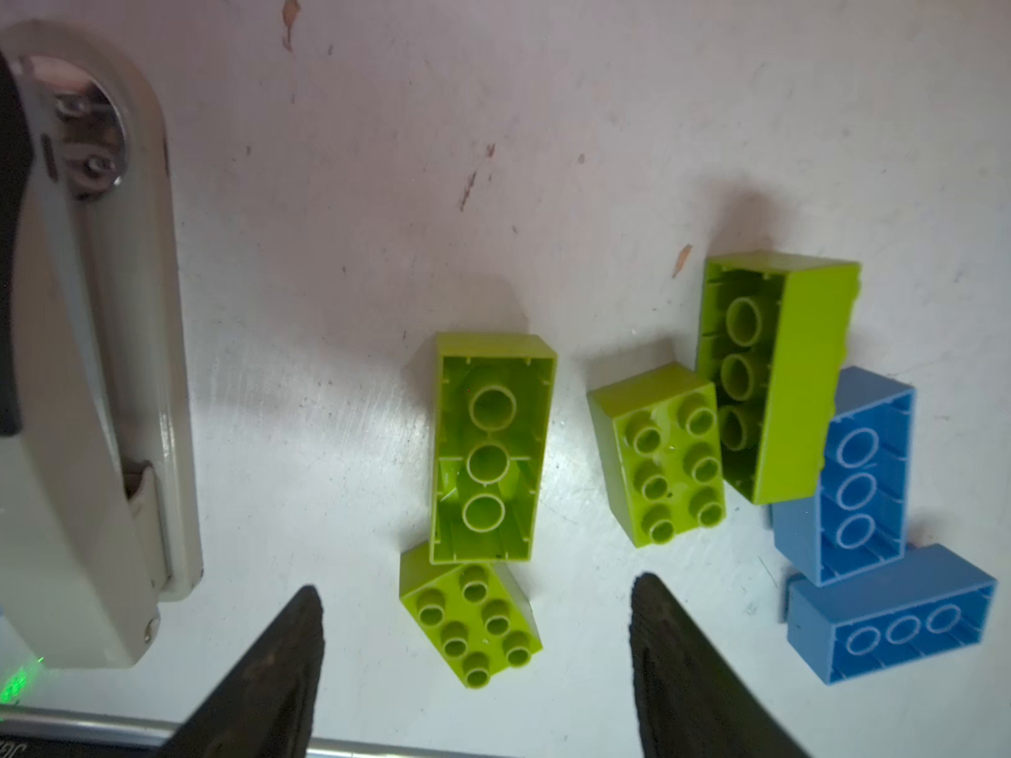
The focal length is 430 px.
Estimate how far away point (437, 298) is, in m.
0.127
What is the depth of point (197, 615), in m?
0.156
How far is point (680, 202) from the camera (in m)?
0.125
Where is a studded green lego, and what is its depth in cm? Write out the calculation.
Pixel: (470, 624)
Opposite edges: (422, 544), (516, 668)
Apparent size = √((516 - 422)² + (668 - 544)²) = 156 px
Physical size ≈ 5.1 cm
Depth = focal length × physical size / apparent size = 430 × 5.1 / 156 = 14.1 cm
